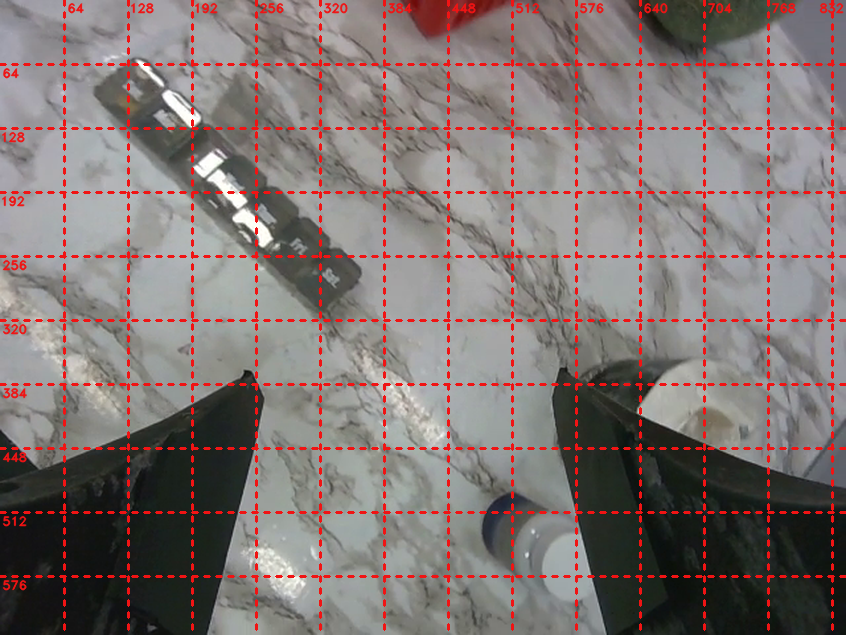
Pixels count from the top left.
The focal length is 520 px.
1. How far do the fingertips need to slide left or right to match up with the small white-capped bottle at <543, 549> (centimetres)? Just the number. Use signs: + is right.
7.4
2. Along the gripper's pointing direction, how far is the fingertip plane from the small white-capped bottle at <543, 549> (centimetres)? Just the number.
0.9
